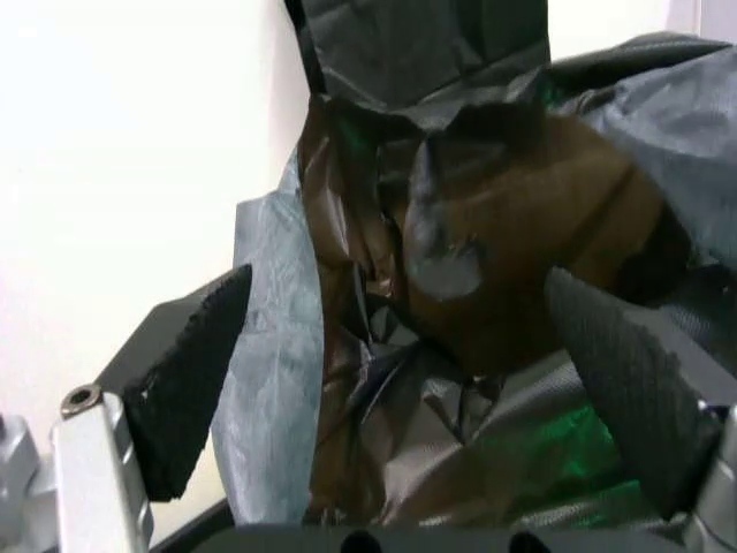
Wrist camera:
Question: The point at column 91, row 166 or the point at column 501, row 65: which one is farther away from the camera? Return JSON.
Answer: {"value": "point at column 501, row 65"}

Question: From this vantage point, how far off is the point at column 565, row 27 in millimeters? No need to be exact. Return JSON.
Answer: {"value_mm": 515}

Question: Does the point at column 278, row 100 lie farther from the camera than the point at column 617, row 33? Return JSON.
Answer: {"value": false}

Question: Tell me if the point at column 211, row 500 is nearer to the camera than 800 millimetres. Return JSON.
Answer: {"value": true}

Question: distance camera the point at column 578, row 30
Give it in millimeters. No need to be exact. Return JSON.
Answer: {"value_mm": 524}

